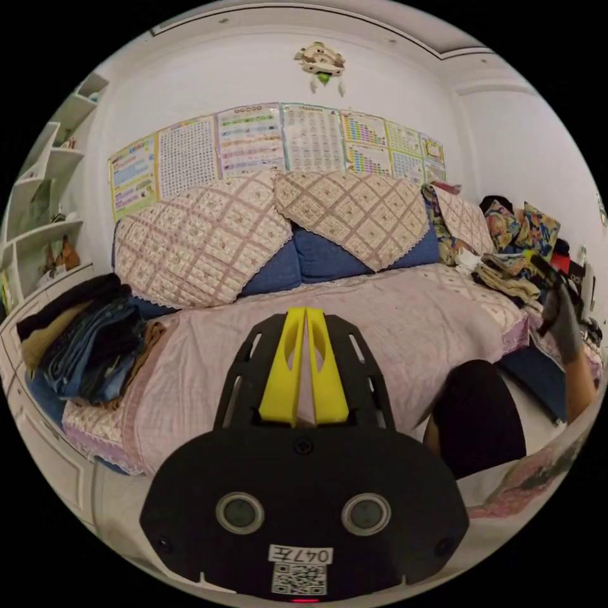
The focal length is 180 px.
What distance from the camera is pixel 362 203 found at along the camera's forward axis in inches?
43.97

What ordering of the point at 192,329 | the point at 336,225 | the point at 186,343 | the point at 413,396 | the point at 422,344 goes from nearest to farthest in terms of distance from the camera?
the point at 413,396
the point at 422,344
the point at 186,343
the point at 192,329
the point at 336,225

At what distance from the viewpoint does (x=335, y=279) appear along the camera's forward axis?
1229 mm

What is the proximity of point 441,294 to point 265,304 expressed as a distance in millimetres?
1060

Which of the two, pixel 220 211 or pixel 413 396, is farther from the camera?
pixel 220 211

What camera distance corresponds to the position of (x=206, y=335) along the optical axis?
0.754 meters

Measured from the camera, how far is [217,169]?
119.4 centimetres

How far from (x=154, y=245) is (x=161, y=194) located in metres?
0.772

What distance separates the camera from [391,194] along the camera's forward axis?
3.809 ft

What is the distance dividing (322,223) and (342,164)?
0.974 m

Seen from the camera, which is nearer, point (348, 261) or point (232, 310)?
point (232, 310)

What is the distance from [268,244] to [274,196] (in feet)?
1.201

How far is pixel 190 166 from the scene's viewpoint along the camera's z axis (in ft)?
3.613

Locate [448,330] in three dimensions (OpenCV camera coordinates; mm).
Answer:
(624, 95, 625)

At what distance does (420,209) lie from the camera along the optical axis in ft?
4.066

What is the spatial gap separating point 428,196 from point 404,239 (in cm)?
78.5

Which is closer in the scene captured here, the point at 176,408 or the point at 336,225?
the point at 176,408

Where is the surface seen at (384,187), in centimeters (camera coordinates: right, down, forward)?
(62.6, -96.6, 114.6)

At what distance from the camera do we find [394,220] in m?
1.171

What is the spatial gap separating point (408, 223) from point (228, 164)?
1633mm

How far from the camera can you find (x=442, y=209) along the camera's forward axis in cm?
130.2

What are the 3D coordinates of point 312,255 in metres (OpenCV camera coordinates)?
(0.048, -0.352, 1.147)

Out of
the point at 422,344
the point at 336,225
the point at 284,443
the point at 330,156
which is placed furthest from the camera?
the point at 330,156
